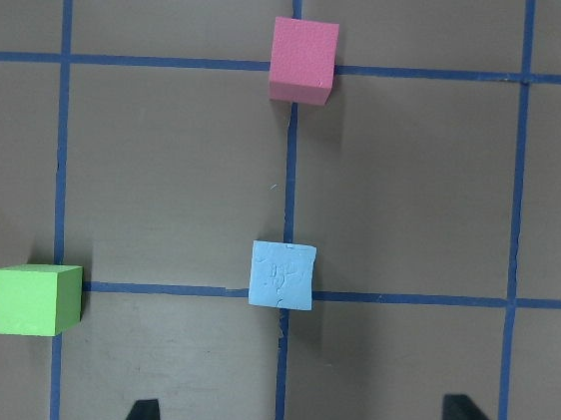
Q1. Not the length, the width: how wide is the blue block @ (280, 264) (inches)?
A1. 2.3

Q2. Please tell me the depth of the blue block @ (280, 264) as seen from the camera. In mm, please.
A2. 428

